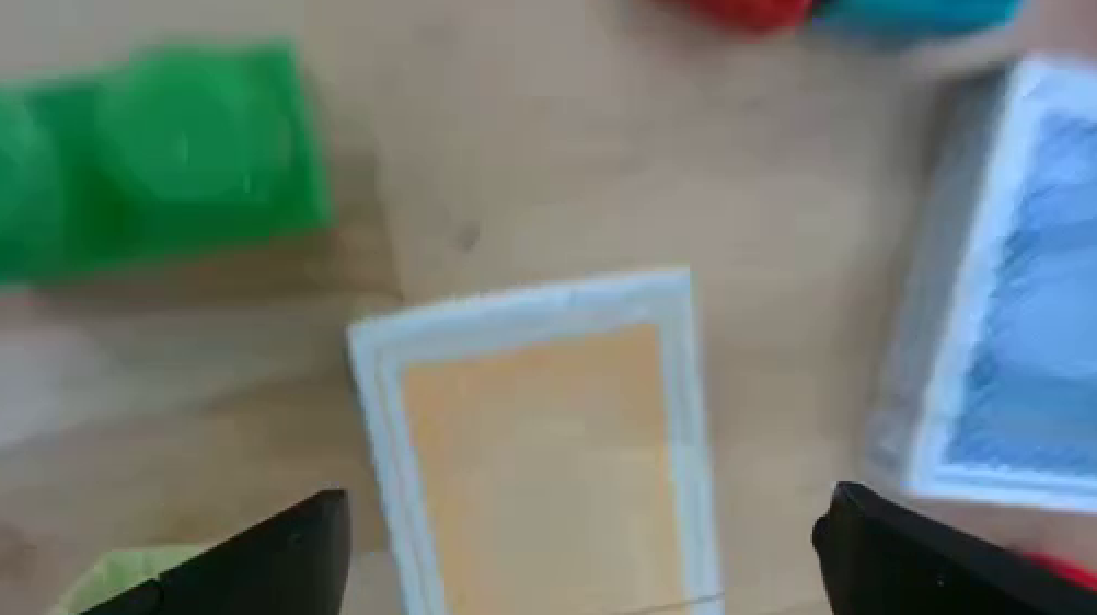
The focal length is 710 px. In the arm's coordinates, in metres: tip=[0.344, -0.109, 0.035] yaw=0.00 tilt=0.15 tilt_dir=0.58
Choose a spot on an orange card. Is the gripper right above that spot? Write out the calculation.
Orange card: at (548, 484)
Where the gripper would land: (552, 447)
Offset right in the picture ≈ -0.001 m
Offset up in the picture ≈ -0.008 m
Picture right, in the arm's axes = (cos(yaw), sin(yaw)) = (cos(0.00), sin(0.00)) = (1.000, 0.000)
Picture up, in the arm's axes = (-sin(yaw), cos(yaw)) = (0.000, 1.000)
Move = offset right · picture right + offset up · picture up = -0.001 · (1.000, 0.000) + (-0.008) · (0.000, 1.000) = (-0.001, -0.008) m
New position = tip + move = (0.344, -0.109) + (-0.001, -0.008) = (0.343, -0.117) m
Length of the move = √((-0.001)² + (-0.008)²) = 0.008 m
Lined up (within 0.02 m)? 0.008 < 0.02, so yes
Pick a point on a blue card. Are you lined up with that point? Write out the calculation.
Blue card: at (1063, 320)
Where the gripper would land: (552, 447)
Offset right in the picture ≈ 0.110 m
Offset up in the picture ≈ 0.022 m
Picture right, in the arm's axes = (cos(yaw), sin(yaw)) = (cos(0.00), sin(0.00)) = (1.000, 0.000)
Picture up, in the arm's axes = (-sin(yaw), cos(yaw)) = (0.000, 1.000)
Move = offset right · picture right + offset up · picture up = 0.110 · (1.000, 0.000) + 0.022 · (0.000, 1.000) = (0.110, 0.022) m
New position = tip + move = (0.344, -0.109) + (0.110, 0.022) = (0.454, -0.087) m
Length of the move = √(0.110² + 0.022²) = 0.112 m
Lined up (within 0.02 m)? 0.112 ≥ 0.02, so no
